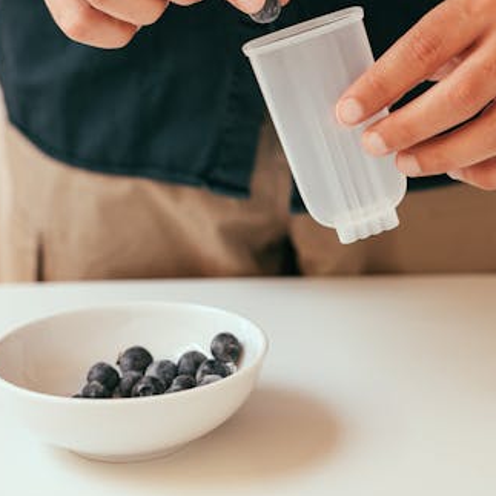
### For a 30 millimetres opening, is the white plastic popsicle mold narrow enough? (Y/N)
N

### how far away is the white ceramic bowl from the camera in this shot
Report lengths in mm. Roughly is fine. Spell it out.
one thousand sixty-one millimetres

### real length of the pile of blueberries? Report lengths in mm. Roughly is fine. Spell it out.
ninety-three millimetres

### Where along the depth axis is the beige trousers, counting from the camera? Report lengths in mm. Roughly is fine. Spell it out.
one thousand three hundred ninety-three millimetres

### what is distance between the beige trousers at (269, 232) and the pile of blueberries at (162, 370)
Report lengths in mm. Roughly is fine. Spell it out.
two hundred seventy-two millimetres

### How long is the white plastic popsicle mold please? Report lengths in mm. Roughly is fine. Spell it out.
one hundred seventeen millimetres

